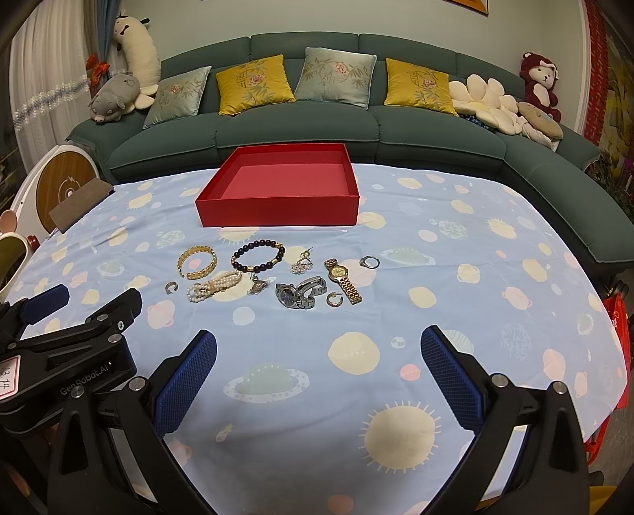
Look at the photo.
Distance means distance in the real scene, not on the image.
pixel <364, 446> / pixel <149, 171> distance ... 1.341 m.
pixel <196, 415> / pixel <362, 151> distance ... 1.049 m.
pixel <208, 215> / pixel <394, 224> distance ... 0.281 m.
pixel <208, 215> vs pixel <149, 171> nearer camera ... Pixel <208, 215>.
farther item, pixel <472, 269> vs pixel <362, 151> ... Pixel <362, 151>.
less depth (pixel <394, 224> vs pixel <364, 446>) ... Pixel <364, 446>.
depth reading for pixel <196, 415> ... 0.169 m.
